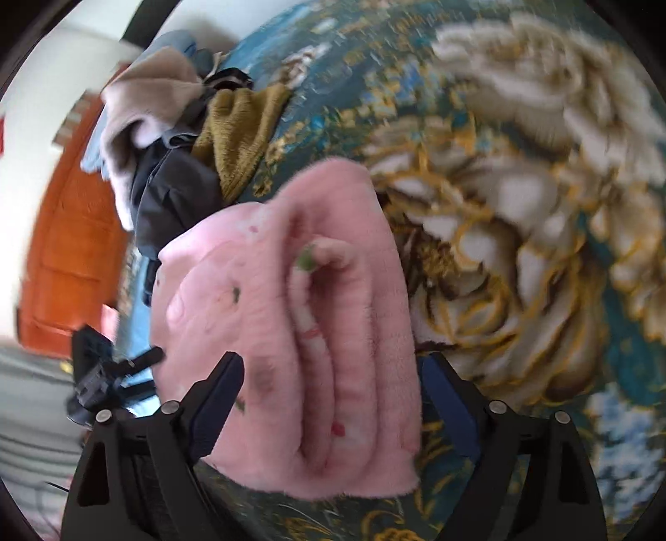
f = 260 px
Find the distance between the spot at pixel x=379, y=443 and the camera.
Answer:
around 4.4 in
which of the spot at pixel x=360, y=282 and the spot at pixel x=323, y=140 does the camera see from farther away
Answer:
the spot at pixel x=323, y=140
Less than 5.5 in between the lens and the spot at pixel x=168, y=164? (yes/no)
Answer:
no
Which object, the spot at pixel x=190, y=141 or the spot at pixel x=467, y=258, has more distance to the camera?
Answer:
the spot at pixel x=190, y=141
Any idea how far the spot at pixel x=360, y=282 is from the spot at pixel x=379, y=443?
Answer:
around 3.4 in
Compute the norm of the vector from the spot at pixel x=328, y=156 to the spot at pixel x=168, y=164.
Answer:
around 9.8 in
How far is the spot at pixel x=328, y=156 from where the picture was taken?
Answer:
around 9.2 in
